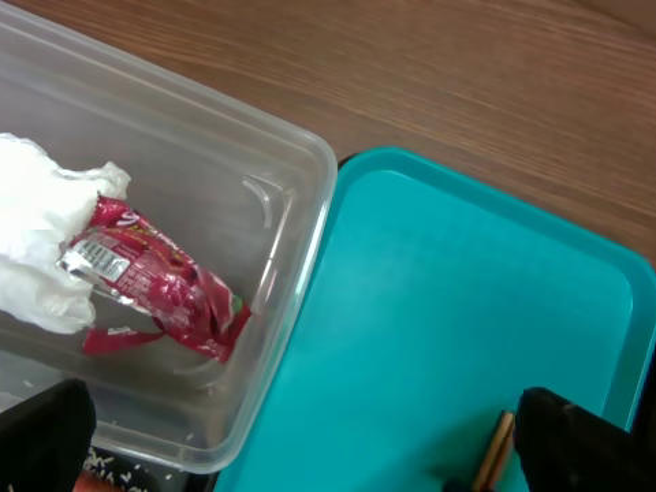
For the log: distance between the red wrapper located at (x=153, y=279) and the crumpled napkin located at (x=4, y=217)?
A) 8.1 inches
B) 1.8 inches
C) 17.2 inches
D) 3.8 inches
D
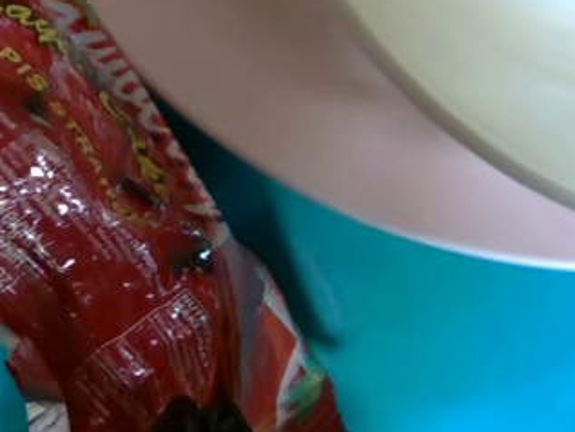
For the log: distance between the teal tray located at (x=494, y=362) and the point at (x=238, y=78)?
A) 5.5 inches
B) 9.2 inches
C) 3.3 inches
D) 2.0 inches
C
